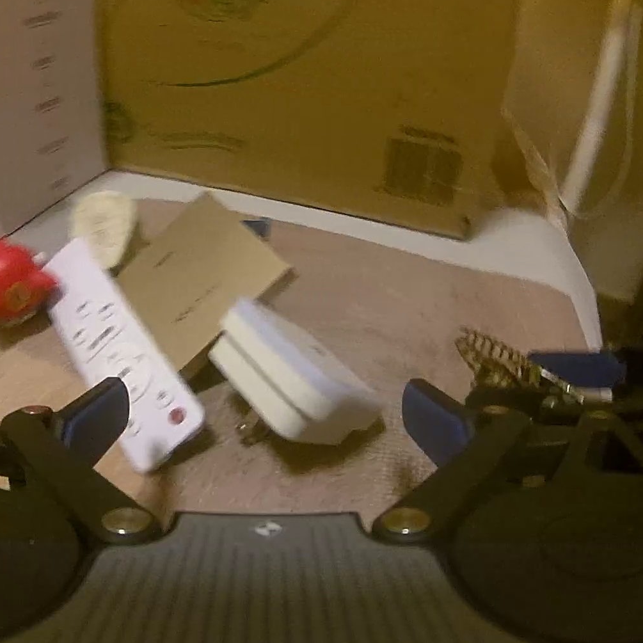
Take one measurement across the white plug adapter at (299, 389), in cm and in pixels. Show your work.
Real size ~ 6.6 cm
Edge pixels: (221, 319), (349, 434)
Apparent size = sqrt((349 - 221)**2 + (434 - 319)**2) = 172 px
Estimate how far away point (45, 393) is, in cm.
20.7
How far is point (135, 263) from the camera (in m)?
0.260
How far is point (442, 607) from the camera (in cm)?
4.2
